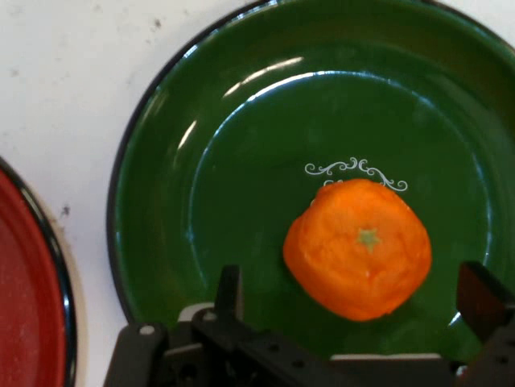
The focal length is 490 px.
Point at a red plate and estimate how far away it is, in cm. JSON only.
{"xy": [28, 307], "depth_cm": 24.1}
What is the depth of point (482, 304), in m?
0.153
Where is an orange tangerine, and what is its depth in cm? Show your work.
Pixel: (358, 245)
Edges: (307, 208), (413, 293)
Size in pixels = sqrt((413 - 307)^2 + (293 - 208)^2) = 136 px
Physical size ≈ 5.8 cm
Depth = focal length * physical size / size in pixels = 490 * 5.8 / 136 = 20.9 cm
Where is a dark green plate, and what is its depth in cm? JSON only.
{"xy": [241, 120], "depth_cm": 26.4}
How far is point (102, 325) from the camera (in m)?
0.249
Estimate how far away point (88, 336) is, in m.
0.248
